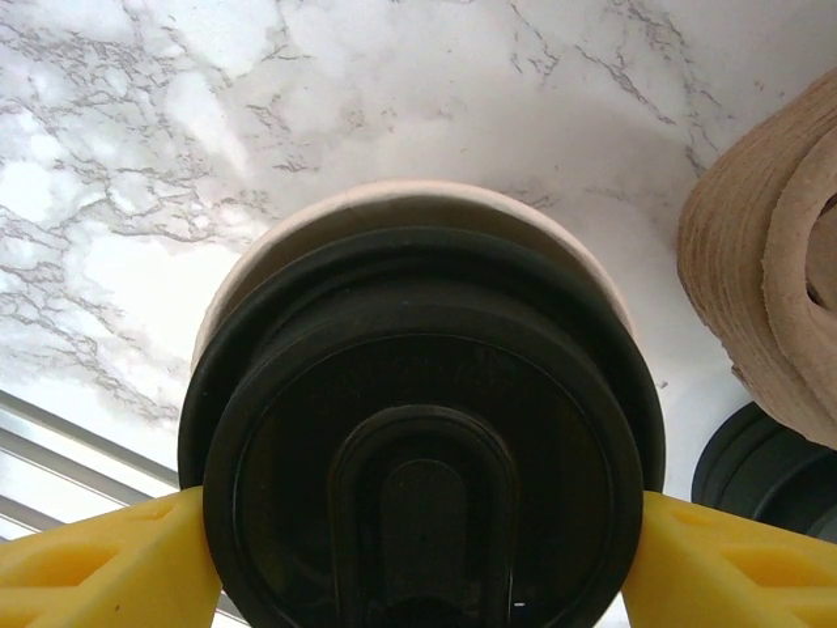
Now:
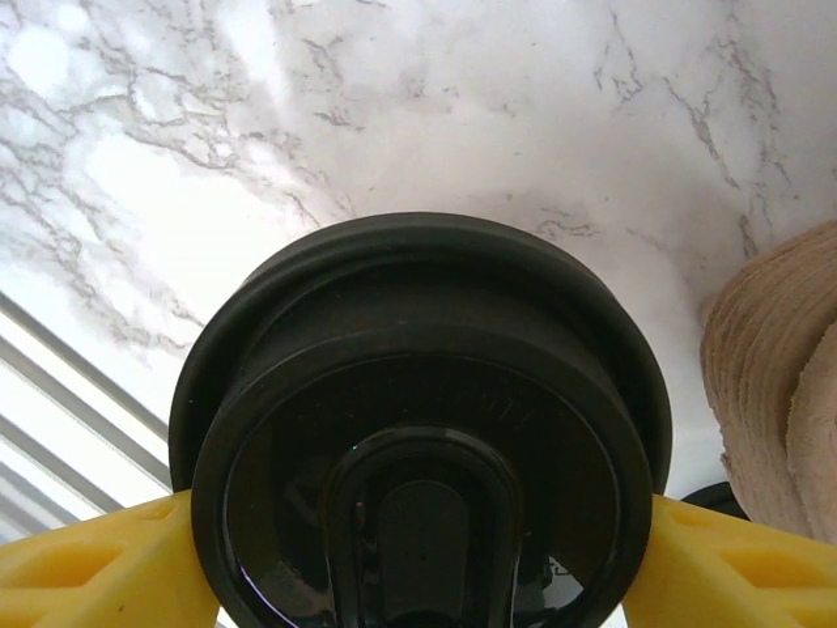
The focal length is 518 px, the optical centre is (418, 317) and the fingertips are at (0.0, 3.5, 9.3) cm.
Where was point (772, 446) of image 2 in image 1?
[764, 339]
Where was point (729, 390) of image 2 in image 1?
[712, 302]
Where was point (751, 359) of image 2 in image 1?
[720, 265]
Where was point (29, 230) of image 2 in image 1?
[48, 343]
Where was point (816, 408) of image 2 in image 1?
[786, 288]
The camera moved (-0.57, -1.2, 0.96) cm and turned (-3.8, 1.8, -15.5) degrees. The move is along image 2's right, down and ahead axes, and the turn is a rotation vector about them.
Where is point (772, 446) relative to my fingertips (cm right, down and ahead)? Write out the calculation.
In image 1: (764, 339)
Lens distortion: small
With the camera's turn undone = (764, 339) rotated by (3.8, -1.8, 15.5) degrees = (726, 392)
Disparity in y = 392 - 446 = -54 px
Pixels from centre = 392 - 317 = 75 px
Depth = (focal length * move down - pixels from centre * move ahead) / disparity = (518 * (-1.2) - 75 * 0.96) / (-54) = (-621.6 - 72) / (-54) = -693.6 / (-54) = 12.8 cm
Right of the camera = (x - centre x) * depth / focal length = (772 - 418) * 12.8 / 518 = 8.7 cm
Down from the camera = (y - centre y) * depth / focal length = (446 - 317) * 12.8 / 518 = 3.2 cm
From the fingertips = (right, down, depth) - fingertips = (8.7, 3.2, 12.8) - (0.0, 3.5, 9.3) = (8.7, -0.3, 3.5) cm
If I closed now, would that point be between the fingertips? no
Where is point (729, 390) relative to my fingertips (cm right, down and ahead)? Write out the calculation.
In image 1: (712, 302)
Lens distortion: small
With the camera's turn undone = (712, 302) rotated by (3.8, -1.8, 15.5) degrees = (689, 344)
Disparity in y = 344 - 390 = -46 px
Pixels from centre = 344 - 317 = 27 px
Depth = (focal length * move down - pixels from centre * move ahead) / disparity = (518 * (-1.2) - 27 * 0.96) / (-46) = (-621.6 - 25.92) / (-46) = -647.52 / (-46) = 14.1 cm
Right of the camera = (x - centre x) * depth / focal length = (729 - 418) * 14.1 / 518 = 8.5 cm
Down from the camera = (y - centre y) * depth / focal length = (390 - 317) * 14.1 / 518 = 2.0 cm
From the fingertips = (right, down, depth) - fingertips = (8.5, 2.0, 14.1) - (0.0, 3.5, 9.3) = (8.5, -1.5, 4.8) cm
If I closed now, would that point be between the fingertips? no
